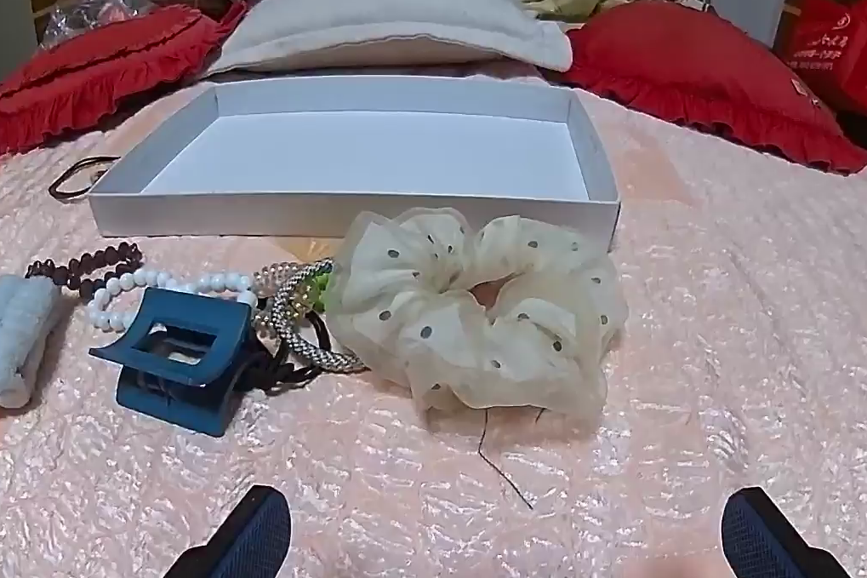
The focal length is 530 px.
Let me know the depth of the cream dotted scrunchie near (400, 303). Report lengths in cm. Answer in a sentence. The camera is separated from the cream dotted scrunchie near (400, 303) by 20 cm.
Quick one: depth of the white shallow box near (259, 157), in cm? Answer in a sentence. Measured from the camera, the white shallow box near (259, 157) is 35 cm away.
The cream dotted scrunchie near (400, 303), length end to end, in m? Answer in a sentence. The physical length of the cream dotted scrunchie near (400, 303) comes to roughly 0.13 m.
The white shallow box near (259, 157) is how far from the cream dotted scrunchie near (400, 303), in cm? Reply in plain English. Straight-line distance, the cream dotted scrunchie near (400, 303) to the white shallow box near (259, 157): 24 cm.
